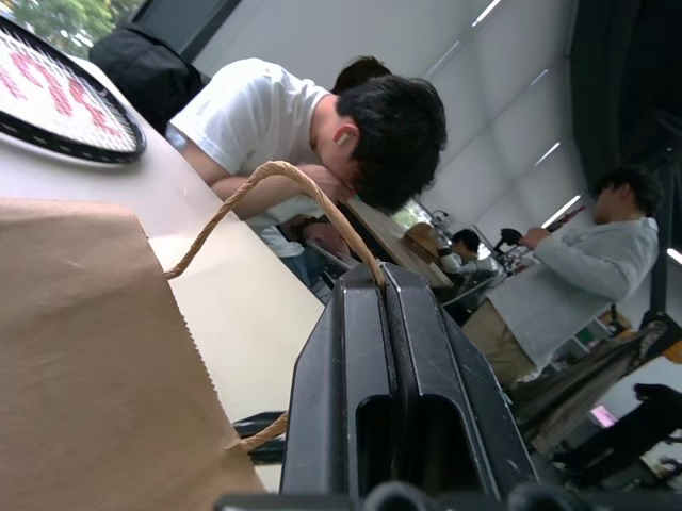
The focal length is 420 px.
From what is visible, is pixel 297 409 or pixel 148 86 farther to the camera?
pixel 148 86

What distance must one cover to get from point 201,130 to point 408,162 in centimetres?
39.8

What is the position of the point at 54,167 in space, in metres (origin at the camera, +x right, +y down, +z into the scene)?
(-0.292, -0.093, 0.428)

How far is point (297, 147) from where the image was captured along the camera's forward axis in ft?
2.960

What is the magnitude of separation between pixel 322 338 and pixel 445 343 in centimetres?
2.0

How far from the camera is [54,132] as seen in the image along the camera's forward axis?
43.0 cm

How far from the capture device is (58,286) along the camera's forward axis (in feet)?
0.388

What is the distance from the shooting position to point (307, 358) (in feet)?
0.224

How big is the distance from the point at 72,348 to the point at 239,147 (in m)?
0.773

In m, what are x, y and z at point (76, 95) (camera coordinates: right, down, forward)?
(-0.363, -0.225, 0.575)

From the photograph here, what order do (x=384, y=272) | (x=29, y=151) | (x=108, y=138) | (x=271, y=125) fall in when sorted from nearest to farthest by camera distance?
(x=384, y=272) < (x=29, y=151) < (x=108, y=138) < (x=271, y=125)

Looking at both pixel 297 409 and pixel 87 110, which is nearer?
pixel 297 409

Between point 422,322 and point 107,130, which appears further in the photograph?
point 107,130

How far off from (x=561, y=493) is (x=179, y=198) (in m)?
0.638

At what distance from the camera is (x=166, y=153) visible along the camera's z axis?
0.720 m

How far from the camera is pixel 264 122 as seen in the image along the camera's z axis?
0.838 m

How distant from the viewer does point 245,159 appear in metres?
0.863

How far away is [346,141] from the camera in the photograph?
0.808m

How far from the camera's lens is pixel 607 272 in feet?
4.147

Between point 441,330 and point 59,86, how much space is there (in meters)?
0.661

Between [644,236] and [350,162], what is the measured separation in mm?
1047

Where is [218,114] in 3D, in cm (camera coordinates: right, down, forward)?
(-23.2, -27.7, 80.7)

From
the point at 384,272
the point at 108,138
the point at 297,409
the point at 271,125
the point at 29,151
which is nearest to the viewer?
the point at 297,409
